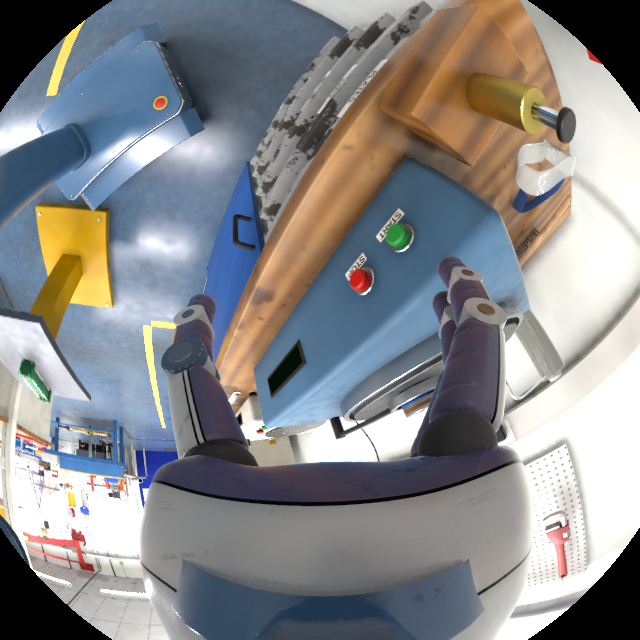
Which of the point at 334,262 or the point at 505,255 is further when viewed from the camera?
the point at 334,262

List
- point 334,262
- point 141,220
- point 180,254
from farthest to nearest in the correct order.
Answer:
point 180,254
point 141,220
point 334,262

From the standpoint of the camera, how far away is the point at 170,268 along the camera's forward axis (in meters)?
1.101

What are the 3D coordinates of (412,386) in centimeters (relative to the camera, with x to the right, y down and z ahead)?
(13.0, 9.4, 29.7)

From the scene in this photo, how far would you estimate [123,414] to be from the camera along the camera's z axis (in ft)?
8.017

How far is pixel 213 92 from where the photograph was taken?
0.504m

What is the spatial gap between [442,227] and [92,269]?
1.534 metres

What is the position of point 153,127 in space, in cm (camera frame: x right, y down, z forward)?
(-50.9, -58.9, 38.9)

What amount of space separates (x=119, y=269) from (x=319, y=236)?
4.450ft

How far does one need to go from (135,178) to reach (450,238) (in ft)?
3.906

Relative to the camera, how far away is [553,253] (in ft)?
1.413

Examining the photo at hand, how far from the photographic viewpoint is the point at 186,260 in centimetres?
110.6

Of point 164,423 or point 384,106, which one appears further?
point 164,423

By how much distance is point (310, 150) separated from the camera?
299 millimetres

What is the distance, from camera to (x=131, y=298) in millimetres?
1132

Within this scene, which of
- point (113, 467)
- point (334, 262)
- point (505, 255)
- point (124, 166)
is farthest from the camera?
point (113, 467)

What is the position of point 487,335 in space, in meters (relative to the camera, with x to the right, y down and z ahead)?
(0.050, 0.005, 0.056)

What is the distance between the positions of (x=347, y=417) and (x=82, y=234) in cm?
140.5

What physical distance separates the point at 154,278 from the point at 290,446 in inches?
54.46

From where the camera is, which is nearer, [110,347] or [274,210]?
[274,210]

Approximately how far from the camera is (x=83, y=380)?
1.534 metres

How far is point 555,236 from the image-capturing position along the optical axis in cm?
41.8

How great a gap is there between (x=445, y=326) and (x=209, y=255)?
1.289 metres
